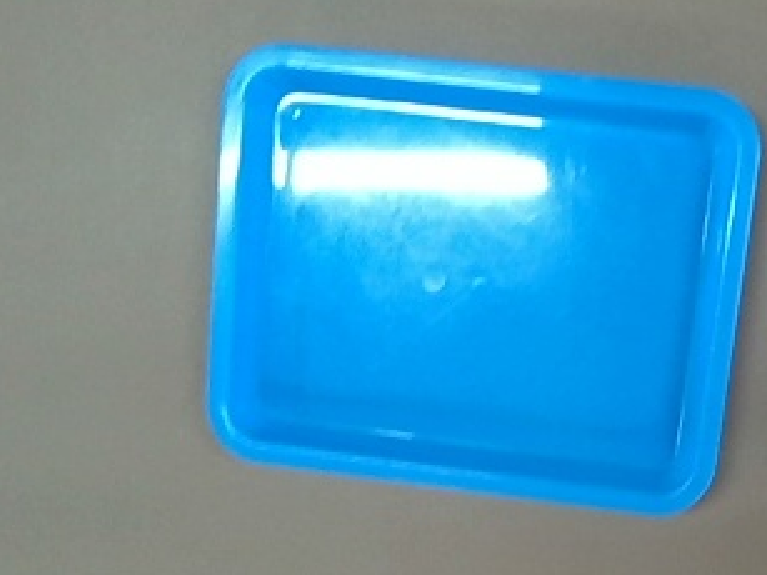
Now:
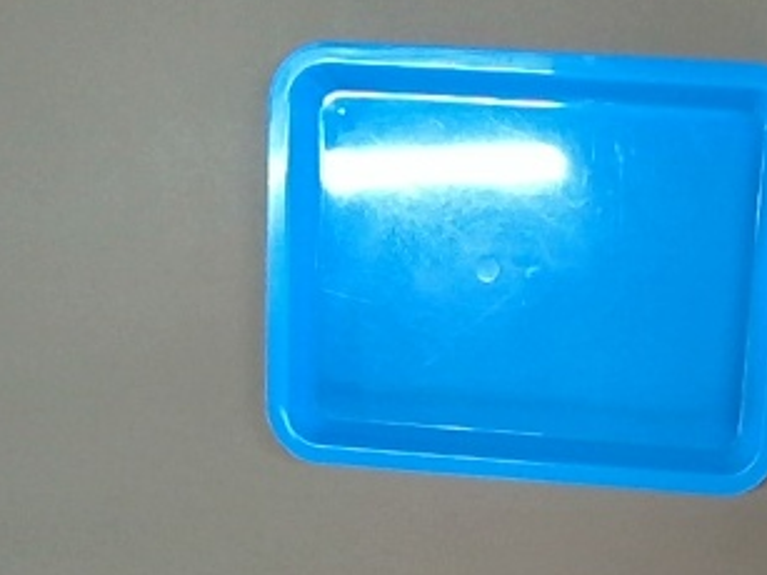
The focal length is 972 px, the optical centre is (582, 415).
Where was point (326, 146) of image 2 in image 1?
[280, 148]
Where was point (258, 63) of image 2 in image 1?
[216, 62]
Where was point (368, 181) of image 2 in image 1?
[321, 184]
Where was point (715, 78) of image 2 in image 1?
[666, 102]
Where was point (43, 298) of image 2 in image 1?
out of view
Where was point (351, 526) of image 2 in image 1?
[287, 527]
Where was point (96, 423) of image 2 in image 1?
[37, 411]
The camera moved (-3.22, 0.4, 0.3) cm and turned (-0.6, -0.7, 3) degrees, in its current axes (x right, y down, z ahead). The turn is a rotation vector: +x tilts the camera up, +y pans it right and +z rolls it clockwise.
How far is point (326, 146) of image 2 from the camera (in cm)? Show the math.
Same point in image 1: (280, 148)
Lens distortion: small
With the camera's turn undone = (280, 148) rotated by (0.6, 0.7, -3) degrees = (278, 154)
Shift in x = 278 - 326 = -48 px
Pixels from centre = 278 - 582 = -304 px
Depth = (focal length × move right - pixels from centre × move ahead) / shift = (972 × (-3.22) - (-304) × 0.3) / (-48) = (-3129.84 - (-91.2)) / (-48) = -3038.64 / (-48) = 63.3 cm
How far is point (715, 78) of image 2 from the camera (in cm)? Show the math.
Same point in image 1: (666, 102)
Lens distortion: small
With the camera's turn undone = (666, 102) rotated by (0.6, 0.7, -3) degrees = (661, 86)
Shift in x = 661 - 715 = -54 px
Pixels from centre = 661 - 582 = 79 px
Depth = (focal length × move right - pixels from centre × move ahead) / shift = (972 × (-3.22) - 79 × 0.3) / (-54) = (-3129.84 - 23.7) / (-54) = -3153.54 / (-54) = 58.4 cm
